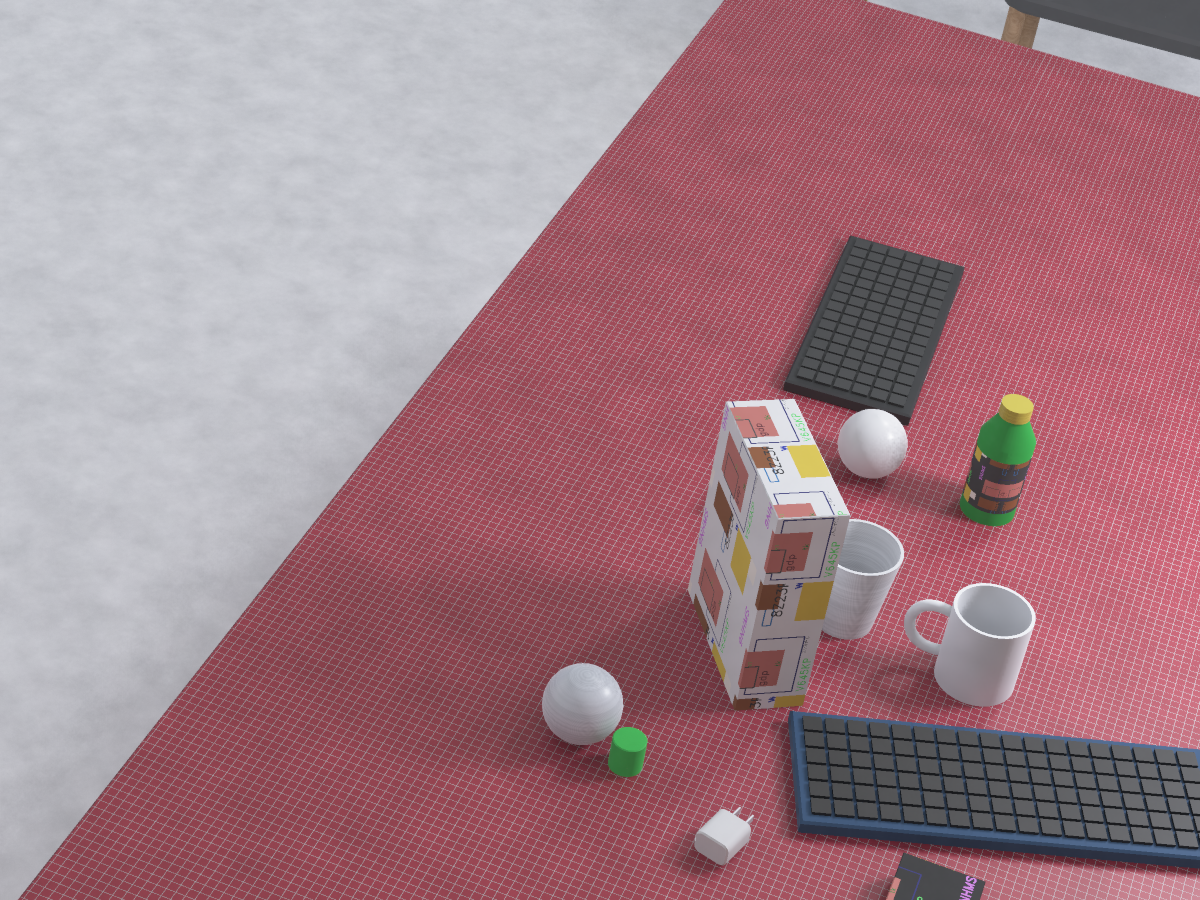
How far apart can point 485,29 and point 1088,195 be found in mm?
1782

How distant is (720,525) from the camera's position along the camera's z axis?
2.070 m

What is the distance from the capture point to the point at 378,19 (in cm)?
433.5

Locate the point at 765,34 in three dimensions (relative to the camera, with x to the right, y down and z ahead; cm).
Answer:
(20.7, -52.0, 303.2)

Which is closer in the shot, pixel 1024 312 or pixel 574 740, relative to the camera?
pixel 574 740

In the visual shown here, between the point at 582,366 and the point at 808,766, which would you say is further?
the point at 582,366

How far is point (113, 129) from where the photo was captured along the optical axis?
3928 mm

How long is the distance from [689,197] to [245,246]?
1.198m

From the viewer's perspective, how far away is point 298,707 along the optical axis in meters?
1.991

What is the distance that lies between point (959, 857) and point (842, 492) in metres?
0.464

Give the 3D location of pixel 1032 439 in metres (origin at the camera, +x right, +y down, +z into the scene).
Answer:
(0.403, -0.010, 2.259)

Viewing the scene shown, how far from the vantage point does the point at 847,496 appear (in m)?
2.310

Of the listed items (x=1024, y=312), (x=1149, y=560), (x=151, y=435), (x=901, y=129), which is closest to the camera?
(x=1149, y=560)

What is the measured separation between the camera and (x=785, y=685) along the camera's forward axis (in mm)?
2049

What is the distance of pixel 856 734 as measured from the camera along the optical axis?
2.028m

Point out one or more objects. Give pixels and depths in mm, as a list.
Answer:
- ball (872, 443): 2292 mm
- plug (723, 836): 1907 mm

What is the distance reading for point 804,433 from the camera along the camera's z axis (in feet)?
6.627

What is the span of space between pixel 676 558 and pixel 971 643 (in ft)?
0.956
